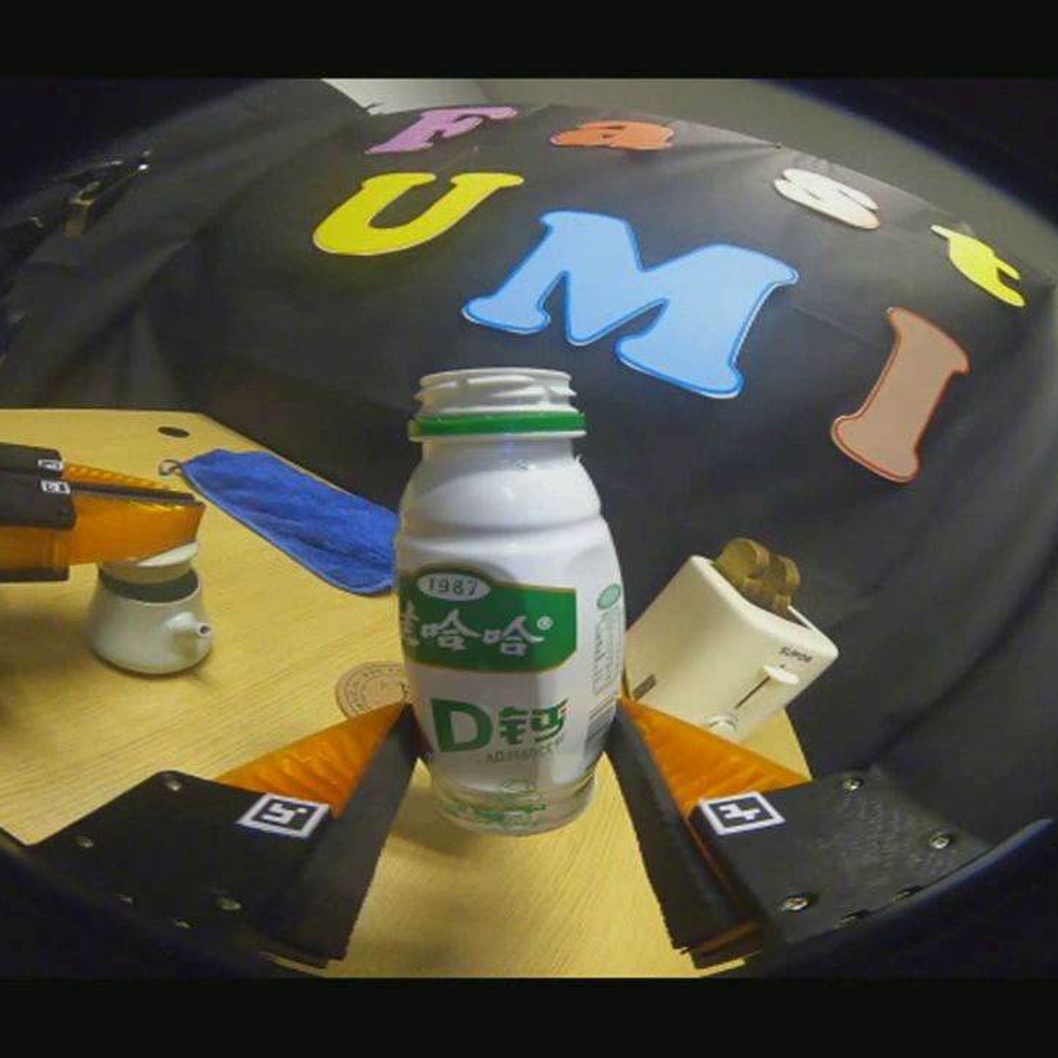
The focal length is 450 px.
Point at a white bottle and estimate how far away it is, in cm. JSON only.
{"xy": [503, 588], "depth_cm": 9.5}
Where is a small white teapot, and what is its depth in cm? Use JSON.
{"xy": [146, 625], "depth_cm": 18.1}
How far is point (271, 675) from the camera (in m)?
0.257
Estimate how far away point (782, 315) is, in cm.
35.0
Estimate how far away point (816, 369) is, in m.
0.360
